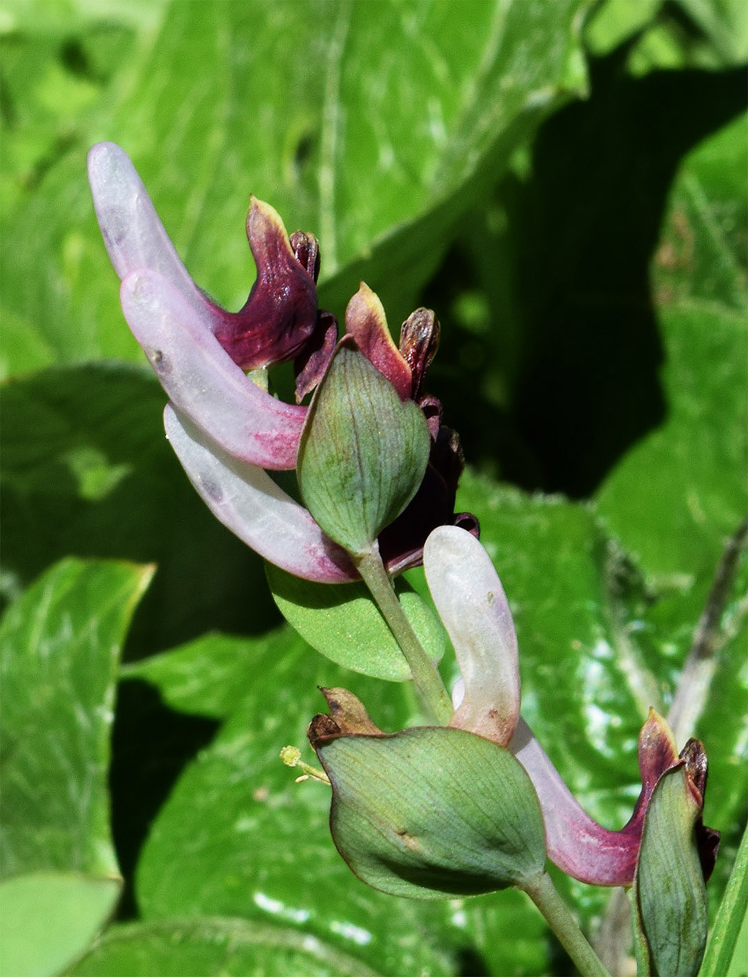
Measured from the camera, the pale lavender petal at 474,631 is 9 centimetres away.
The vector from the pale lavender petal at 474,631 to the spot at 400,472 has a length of 1 centimetre.
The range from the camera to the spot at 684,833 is 9 centimetres.
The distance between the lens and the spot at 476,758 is 9 centimetres.
